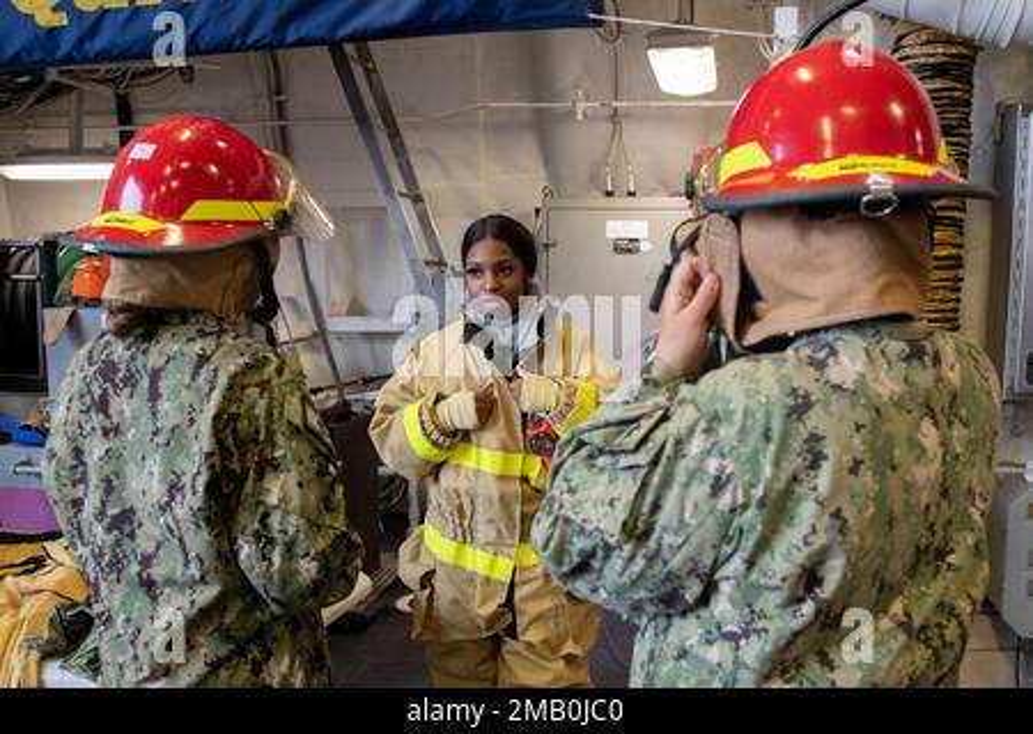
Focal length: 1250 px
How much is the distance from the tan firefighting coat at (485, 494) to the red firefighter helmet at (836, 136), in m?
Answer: 1.15
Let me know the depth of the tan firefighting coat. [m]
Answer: 2.47
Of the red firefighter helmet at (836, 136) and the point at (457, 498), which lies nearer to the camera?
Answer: red firefighter helmet at (836, 136)
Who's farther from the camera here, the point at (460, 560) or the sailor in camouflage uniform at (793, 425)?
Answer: point at (460, 560)
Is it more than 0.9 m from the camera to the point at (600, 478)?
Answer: yes
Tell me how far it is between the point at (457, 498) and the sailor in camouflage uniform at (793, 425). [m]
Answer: 1.11
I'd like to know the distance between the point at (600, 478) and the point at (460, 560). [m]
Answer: 0.98
